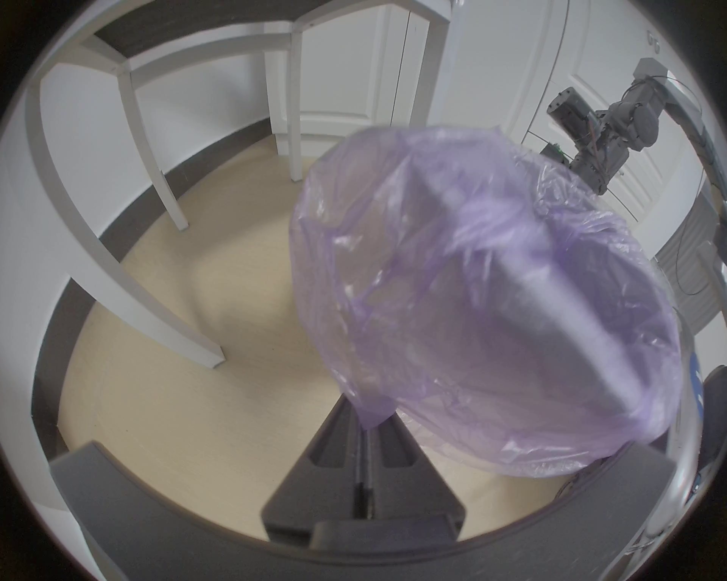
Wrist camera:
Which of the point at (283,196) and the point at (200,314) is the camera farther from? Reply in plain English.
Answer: Checking the point at (283,196) against the point at (200,314), the farther from the camera turns out to be the point at (283,196).
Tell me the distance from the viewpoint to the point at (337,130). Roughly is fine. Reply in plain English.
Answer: The z-distance from the camera to the point at (337,130) is 50cm.
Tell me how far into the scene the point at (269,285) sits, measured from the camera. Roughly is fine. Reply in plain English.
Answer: The point at (269,285) has a depth from the camera of 29cm.
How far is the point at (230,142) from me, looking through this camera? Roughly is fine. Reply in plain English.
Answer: From where the picture was taken, the point at (230,142) is about 53cm away.
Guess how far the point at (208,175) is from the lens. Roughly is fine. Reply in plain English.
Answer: In camera coordinates, the point at (208,175) has a depth of 49cm.
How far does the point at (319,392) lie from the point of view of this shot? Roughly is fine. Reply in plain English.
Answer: The point at (319,392) appears at a camera distance of 22cm.
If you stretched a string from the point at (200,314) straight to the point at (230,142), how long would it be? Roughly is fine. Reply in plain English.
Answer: The real-world distance between the point at (200,314) and the point at (230,142) is approximately 69cm.
